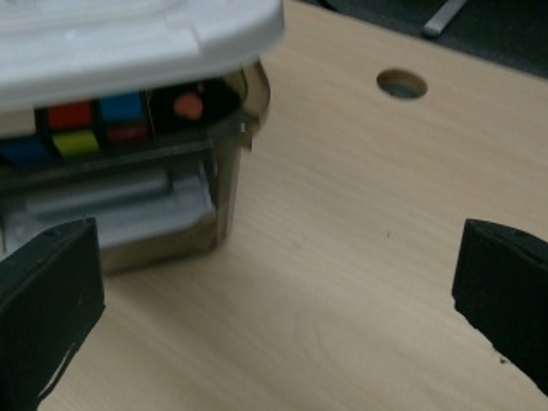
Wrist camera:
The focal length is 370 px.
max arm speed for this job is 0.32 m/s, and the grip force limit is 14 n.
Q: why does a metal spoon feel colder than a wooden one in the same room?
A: metal conducts heat away from your hand faster than wood does.
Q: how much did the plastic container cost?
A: can't tell from the photo
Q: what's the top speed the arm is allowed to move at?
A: the arm can move at up to 0.32 m/s.
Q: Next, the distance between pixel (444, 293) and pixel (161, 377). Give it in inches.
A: 7 inches.
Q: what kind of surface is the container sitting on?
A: it's sitting on a light wood-look tabletop.
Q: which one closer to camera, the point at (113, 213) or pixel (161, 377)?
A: The point at (113, 213).
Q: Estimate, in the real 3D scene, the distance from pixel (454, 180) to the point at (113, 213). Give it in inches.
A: 10 inches.
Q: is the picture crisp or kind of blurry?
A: kind of blurry
